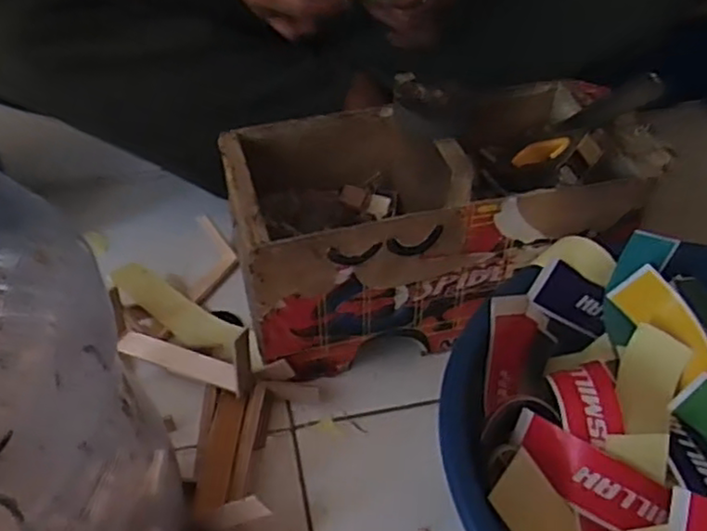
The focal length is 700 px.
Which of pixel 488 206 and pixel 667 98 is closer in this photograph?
pixel 488 206

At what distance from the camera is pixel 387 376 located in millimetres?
646

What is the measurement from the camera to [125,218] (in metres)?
0.814

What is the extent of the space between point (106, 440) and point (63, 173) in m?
0.541

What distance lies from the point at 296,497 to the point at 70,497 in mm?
246

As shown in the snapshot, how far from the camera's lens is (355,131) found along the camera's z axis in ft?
2.157

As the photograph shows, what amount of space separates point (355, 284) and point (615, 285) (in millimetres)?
211

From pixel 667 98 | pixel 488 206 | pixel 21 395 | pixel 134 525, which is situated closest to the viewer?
pixel 21 395

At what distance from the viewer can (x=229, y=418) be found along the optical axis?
0.595 m

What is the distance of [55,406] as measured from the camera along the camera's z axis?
1.030 feet

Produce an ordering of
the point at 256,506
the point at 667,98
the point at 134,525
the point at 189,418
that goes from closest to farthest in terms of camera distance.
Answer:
the point at 134,525, the point at 256,506, the point at 189,418, the point at 667,98

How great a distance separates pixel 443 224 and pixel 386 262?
5.5cm

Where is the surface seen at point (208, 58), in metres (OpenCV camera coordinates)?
(-0.142, -0.202, 0.680)

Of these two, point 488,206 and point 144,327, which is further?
point 144,327

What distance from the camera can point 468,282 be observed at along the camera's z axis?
1.991ft

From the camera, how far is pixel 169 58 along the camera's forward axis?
0.658 metres

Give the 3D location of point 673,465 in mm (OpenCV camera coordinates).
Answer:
(216, 135, 470)

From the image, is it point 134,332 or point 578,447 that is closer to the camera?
point 578,447

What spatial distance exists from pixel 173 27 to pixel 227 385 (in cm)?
33.9

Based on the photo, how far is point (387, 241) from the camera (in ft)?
1.798

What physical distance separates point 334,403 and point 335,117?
0.261 m

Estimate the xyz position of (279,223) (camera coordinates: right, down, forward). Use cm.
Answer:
(-6.9, -4.0, 65.3)

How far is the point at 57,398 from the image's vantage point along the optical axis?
0.316 meters
